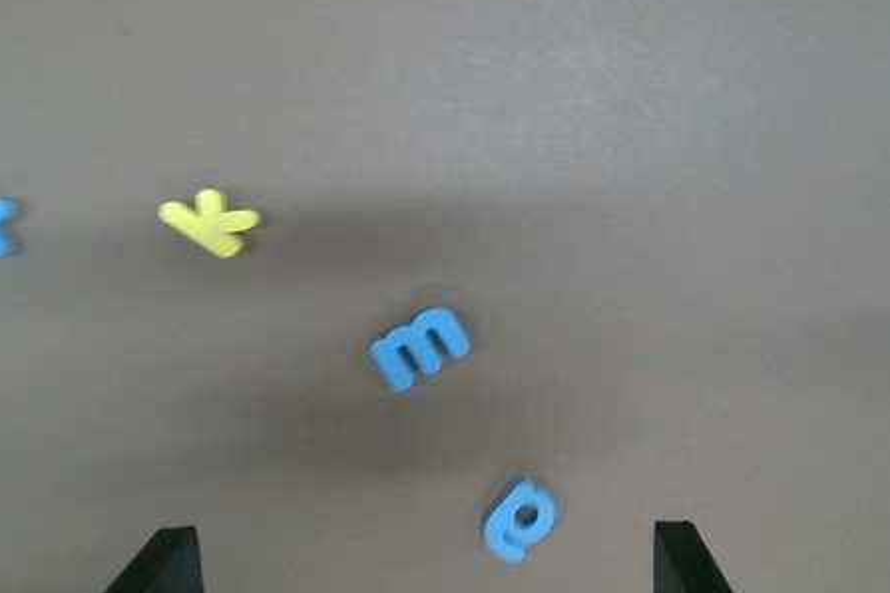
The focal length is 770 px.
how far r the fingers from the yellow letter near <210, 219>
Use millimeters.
191 mm
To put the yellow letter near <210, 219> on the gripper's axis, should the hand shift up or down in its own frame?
up
